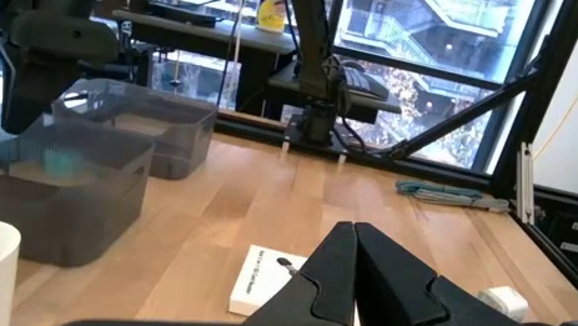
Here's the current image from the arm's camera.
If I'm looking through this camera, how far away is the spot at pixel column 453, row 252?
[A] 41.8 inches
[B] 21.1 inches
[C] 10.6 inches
B
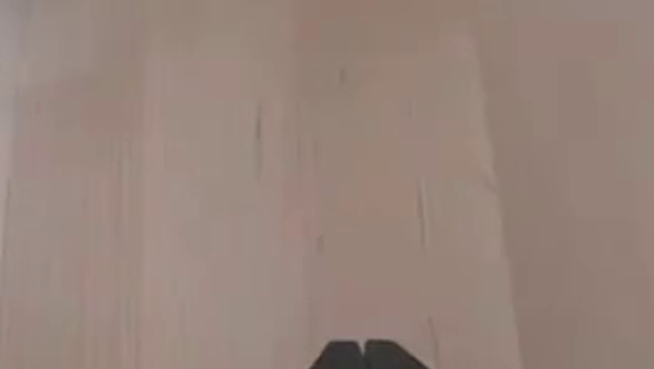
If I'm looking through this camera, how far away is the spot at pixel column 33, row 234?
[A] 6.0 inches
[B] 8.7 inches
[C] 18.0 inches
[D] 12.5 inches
B
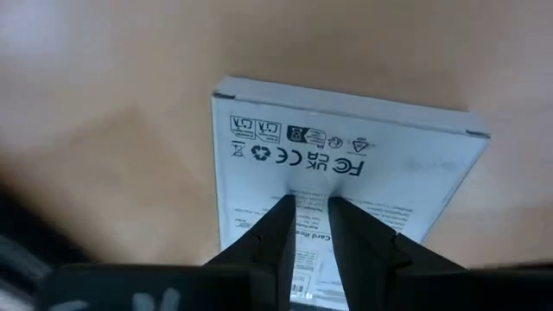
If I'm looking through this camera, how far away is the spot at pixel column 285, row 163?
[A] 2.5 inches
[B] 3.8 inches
B
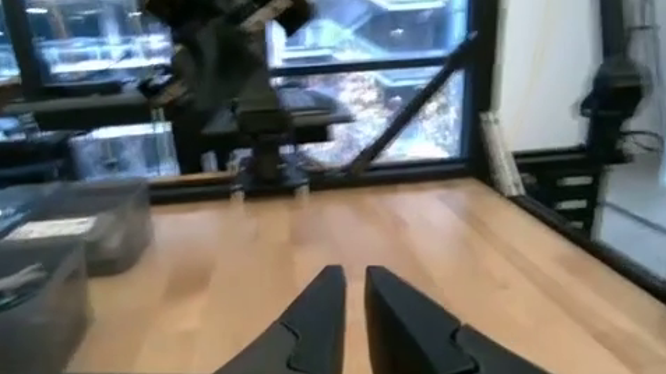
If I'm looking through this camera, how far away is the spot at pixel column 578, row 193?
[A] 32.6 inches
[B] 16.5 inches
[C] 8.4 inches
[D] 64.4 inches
A
